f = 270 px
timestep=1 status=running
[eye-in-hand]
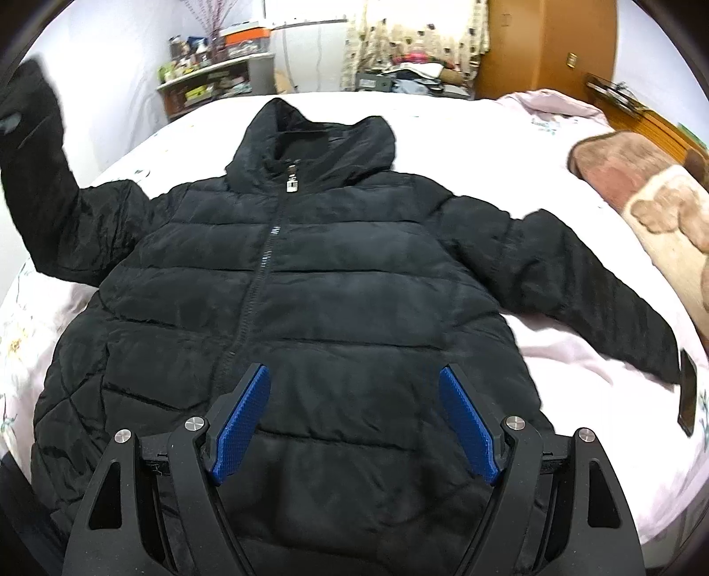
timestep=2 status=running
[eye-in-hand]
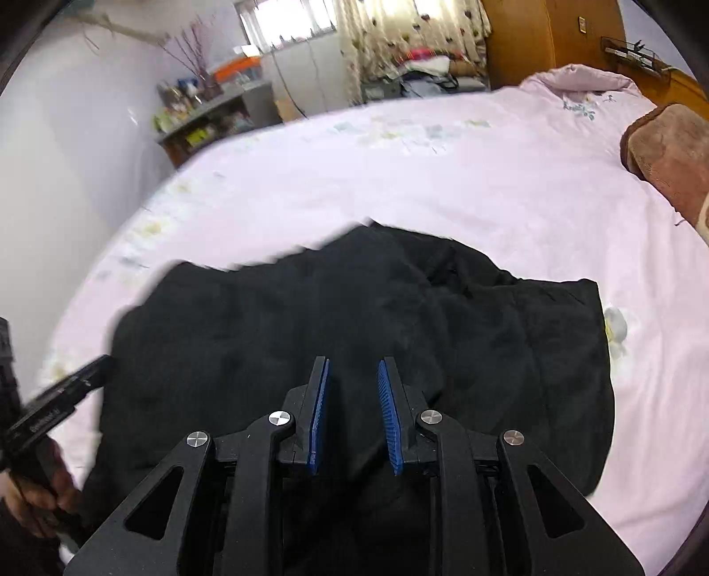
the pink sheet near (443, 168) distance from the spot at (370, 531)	45.6 centimetres
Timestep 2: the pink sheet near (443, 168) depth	39.0 centimetres
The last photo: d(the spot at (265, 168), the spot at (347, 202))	31.5 centimetres
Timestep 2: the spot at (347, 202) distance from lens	38.6 centimetres
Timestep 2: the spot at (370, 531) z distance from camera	8.9 centimetres
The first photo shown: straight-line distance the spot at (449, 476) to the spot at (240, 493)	13.1 centimetres
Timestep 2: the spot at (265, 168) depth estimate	57.0 centimetres
